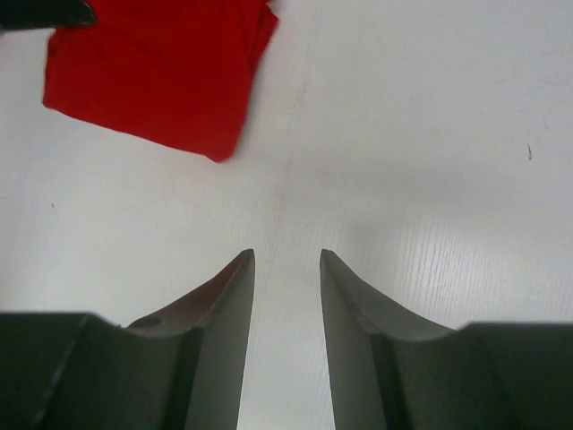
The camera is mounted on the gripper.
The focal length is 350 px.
How big is the sideways gap from the hand to the cloth at column 162, row 72, and which way, in mm? Format: JSON Count right as positive.
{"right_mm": -105}

How far should the end effector advance along its axis to be level with the cloth at column 162, row 72, in mm? Format: JSON
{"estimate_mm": 188}

